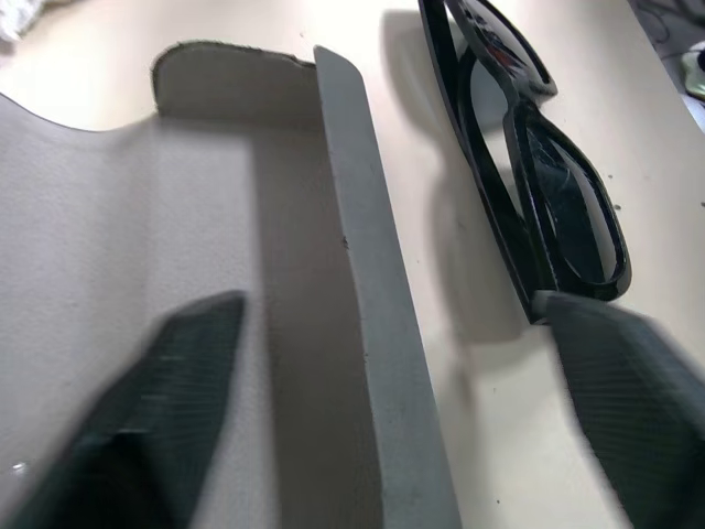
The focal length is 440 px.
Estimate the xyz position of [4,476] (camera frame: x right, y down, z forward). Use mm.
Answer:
(-69, 42, 85)

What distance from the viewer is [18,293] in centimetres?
10.1

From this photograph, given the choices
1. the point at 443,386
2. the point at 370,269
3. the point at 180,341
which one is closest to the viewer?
the point at 180,341

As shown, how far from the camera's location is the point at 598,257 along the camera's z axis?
0.434ft

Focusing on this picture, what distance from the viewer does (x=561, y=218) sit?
12.9 centimetres

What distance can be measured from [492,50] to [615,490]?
0.454 ft

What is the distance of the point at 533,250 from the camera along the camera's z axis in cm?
12.4

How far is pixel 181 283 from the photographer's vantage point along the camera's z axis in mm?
109

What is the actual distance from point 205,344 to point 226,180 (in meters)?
0.062

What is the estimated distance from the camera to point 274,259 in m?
0.118

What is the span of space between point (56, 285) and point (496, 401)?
0.120m

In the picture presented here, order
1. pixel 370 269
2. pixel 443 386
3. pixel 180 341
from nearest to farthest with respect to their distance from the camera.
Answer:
pixel 180 341 < pixel 370 269 < pixel 443 386

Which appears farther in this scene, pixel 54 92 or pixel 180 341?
pixel 54 92

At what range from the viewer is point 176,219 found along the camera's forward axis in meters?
0.116

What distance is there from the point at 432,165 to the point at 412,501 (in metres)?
0.114

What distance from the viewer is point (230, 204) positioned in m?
0.121

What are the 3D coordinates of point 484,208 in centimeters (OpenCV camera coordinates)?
(4.6, -2.1, 15.3)

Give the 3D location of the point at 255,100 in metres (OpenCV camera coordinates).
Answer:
(-0.029, -0.049, 0.127)

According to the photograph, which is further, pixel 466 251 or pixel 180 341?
pixel 466 251

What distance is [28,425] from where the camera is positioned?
89 millimetres

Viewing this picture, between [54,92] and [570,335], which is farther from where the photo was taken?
[54,92]

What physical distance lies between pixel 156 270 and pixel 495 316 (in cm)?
10.0

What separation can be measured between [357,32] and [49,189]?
129mm
